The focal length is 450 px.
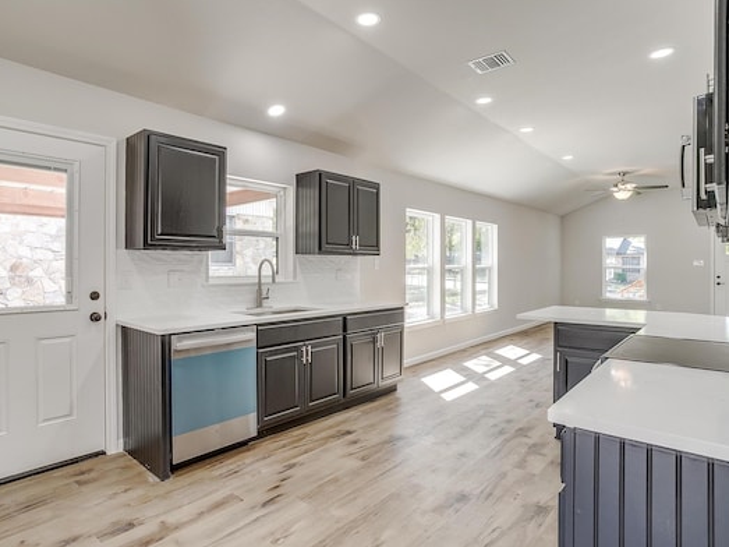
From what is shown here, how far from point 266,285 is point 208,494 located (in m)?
1.84

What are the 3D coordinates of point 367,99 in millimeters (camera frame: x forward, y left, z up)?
(3753, -19, 1449)

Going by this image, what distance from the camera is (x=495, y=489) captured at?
104 inches

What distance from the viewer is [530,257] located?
9113mm

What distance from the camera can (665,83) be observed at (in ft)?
13.0

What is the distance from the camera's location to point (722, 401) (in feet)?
4.38

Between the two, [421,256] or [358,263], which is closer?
[358,263]

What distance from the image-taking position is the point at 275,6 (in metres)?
2.54

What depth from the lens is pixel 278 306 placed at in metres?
4.02

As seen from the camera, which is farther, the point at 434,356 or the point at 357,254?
the point at 434,356

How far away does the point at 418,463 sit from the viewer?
9.68ft

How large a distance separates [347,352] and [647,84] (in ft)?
11.4

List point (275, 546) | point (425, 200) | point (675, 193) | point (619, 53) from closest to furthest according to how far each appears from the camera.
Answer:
point (275, 546), point (619, 53), point (425, 200), point (675, 193)

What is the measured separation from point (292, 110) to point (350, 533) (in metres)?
3.01

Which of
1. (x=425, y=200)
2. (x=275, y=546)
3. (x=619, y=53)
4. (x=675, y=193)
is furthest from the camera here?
(x=675, y=193)

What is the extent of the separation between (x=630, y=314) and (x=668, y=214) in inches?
282

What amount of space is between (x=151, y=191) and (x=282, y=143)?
1.52 meters

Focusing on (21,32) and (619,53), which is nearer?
(21,32)

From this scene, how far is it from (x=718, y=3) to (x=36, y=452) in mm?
3624

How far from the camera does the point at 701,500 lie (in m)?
1.07

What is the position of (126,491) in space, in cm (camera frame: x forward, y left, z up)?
(252, 135, -123)

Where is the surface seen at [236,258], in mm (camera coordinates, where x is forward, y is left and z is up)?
(3805, 1095, 126)

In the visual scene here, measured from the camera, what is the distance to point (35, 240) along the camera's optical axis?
2.68 m
